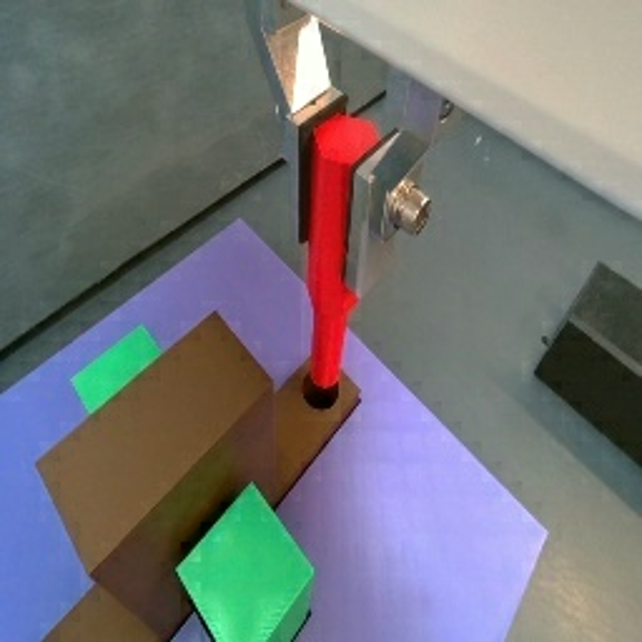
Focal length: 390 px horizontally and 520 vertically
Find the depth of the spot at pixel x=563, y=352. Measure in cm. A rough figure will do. 27 centimeters.
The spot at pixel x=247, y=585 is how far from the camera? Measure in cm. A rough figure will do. 12 centimeters.
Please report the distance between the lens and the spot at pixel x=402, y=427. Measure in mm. 206 millimeters.
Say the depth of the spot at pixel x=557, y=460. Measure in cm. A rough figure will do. 26 centimeters.
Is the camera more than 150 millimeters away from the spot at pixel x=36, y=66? Yes.
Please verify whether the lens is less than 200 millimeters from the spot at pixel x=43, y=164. No.
